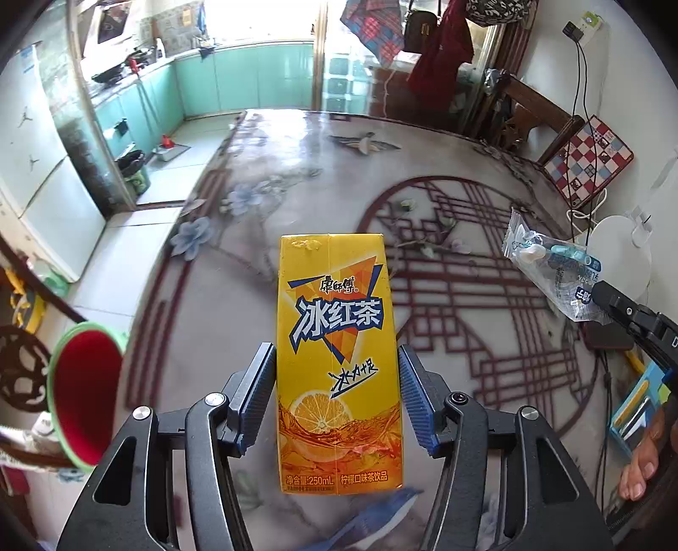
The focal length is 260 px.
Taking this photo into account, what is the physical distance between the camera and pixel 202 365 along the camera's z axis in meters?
0.208

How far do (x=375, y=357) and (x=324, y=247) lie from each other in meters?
0.059

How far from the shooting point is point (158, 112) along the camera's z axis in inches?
59.58

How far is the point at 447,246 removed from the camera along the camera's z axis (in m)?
0.307

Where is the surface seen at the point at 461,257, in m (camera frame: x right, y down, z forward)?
(0.161, -0.027, 0.301)

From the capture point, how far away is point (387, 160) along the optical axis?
0.402 meters

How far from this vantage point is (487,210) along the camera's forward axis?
1.185 ft

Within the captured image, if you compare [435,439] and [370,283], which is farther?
[370,283]

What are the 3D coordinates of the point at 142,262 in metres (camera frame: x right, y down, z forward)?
(-1.021, -0.089, 1.110)

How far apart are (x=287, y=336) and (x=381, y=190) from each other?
297mm

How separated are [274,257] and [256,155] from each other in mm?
219

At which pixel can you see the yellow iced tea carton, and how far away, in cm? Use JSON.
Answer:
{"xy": [337, 360], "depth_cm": 10.9}

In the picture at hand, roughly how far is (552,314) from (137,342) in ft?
1.679

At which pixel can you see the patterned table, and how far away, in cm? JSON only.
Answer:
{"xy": [297, 170], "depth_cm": 36.5}

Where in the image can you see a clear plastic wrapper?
[551, 271]

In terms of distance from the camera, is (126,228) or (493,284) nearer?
(493,284)

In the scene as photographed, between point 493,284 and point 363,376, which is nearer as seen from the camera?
point 363,376

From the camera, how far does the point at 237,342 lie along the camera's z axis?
224mm

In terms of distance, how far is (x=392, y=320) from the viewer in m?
0.117

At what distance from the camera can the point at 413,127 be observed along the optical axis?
1.621 ft
